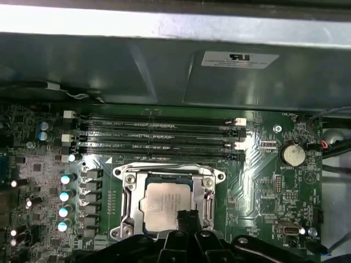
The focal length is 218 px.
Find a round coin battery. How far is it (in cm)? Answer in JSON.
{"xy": [291, 153], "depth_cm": 19.8}
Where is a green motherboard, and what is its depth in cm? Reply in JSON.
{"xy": [264, 186], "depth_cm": 20.2}
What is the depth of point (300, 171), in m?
0.203
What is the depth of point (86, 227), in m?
0.194
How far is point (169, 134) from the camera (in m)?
0.201
